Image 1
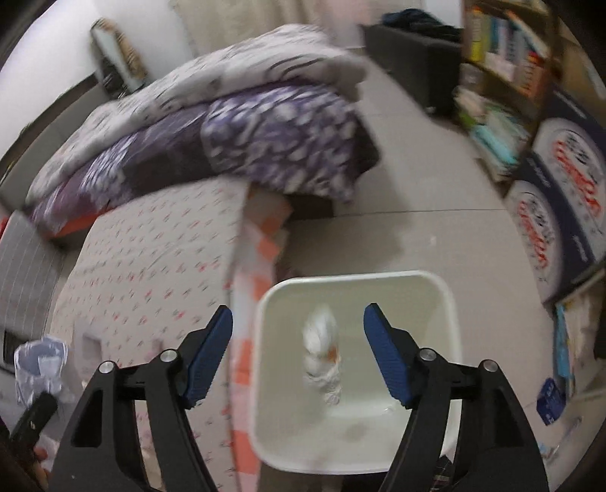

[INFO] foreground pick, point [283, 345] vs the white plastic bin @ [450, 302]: the white plastic bin @ [450, 302]
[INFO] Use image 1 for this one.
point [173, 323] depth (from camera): 27.4 centimeters
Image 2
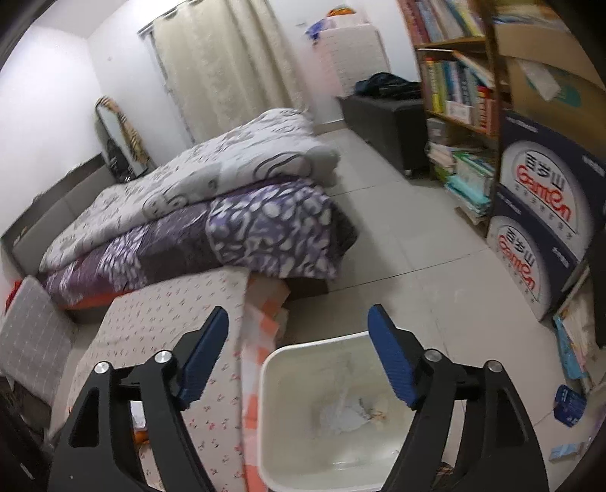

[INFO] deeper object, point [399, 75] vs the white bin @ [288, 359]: point [399, 75]
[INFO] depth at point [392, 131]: 95.8 centimeters
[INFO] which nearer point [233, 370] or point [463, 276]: point [233, 370]
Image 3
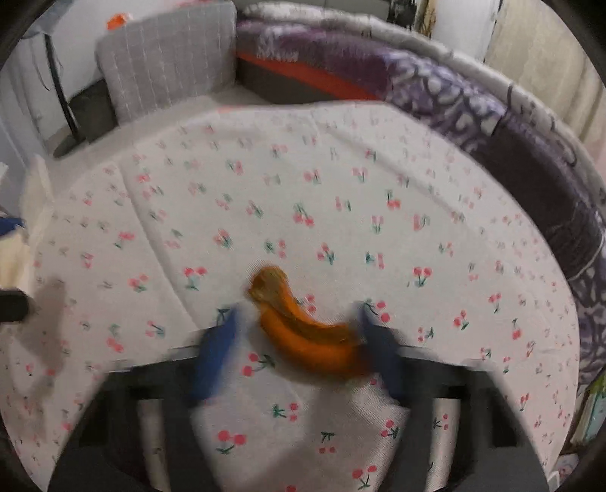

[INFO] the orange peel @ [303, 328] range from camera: 10.7 centimeters
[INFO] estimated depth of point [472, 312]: 13.0 centimeters
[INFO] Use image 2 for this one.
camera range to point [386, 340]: 9.3 centimeters
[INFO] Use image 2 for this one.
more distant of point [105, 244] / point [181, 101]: point [181, 101]
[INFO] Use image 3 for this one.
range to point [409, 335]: 12.4 centimeters
